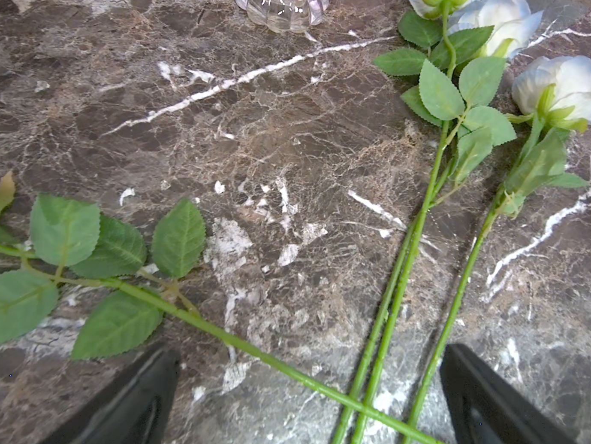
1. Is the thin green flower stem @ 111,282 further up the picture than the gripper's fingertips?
yes
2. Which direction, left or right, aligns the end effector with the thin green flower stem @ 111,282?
left
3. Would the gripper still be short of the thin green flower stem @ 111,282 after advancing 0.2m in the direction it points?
no
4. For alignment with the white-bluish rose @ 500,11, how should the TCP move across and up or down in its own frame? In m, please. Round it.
0.17m to the right, 0.11m up
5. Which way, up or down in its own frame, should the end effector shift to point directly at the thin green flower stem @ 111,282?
down
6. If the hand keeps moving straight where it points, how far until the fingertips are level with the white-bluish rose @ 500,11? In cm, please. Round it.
about 24cm
